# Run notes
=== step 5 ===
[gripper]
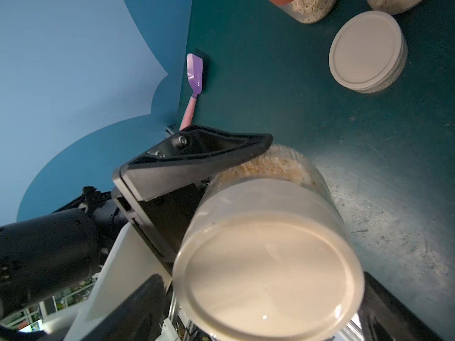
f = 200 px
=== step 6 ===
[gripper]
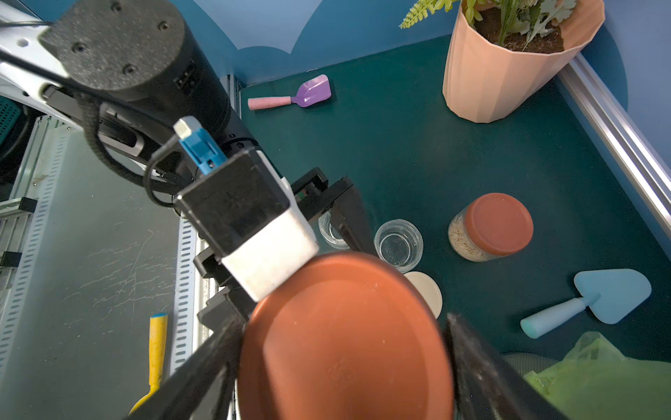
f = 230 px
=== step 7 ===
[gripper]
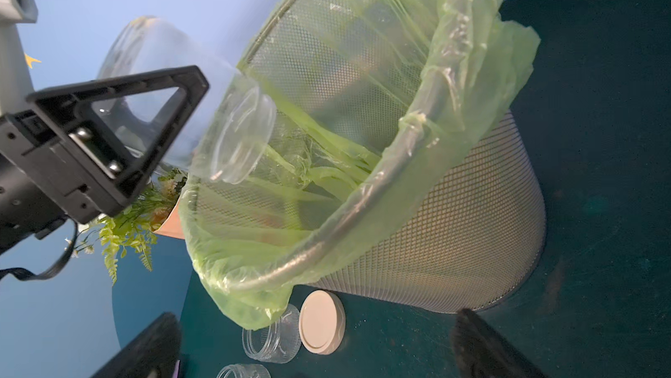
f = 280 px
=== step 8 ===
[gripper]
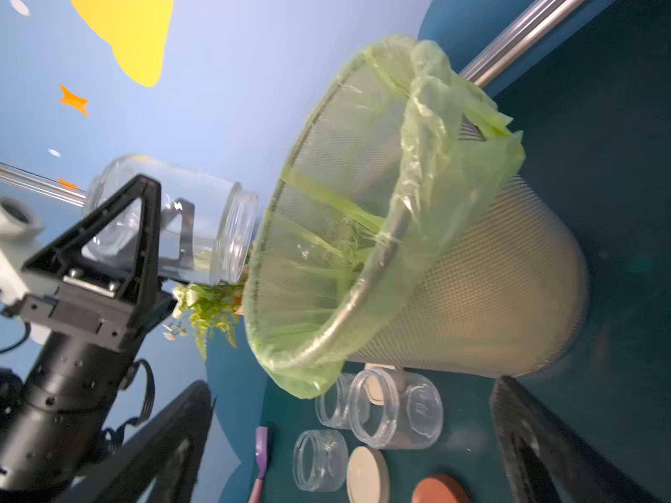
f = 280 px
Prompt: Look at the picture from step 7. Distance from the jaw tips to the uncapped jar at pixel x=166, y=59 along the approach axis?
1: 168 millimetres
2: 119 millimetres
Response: 2

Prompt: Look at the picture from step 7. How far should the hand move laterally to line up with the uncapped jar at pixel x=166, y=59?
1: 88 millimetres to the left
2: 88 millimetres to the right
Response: 1

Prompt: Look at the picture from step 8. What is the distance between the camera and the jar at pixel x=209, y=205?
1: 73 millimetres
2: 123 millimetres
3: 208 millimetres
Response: 3

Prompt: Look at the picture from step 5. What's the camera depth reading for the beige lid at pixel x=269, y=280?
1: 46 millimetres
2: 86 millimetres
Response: 2

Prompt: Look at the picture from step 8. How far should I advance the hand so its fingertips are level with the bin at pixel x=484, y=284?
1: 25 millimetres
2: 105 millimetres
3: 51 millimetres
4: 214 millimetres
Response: 2

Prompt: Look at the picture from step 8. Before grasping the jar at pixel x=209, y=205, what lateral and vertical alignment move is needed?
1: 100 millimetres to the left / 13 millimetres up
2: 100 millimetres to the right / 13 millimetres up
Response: 1

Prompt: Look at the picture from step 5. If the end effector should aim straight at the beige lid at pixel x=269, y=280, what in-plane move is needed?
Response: 6 millimetres to the right / 10 millimetres up

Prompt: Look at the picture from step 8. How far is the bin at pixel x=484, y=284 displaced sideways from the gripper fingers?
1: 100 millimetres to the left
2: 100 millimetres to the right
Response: 2

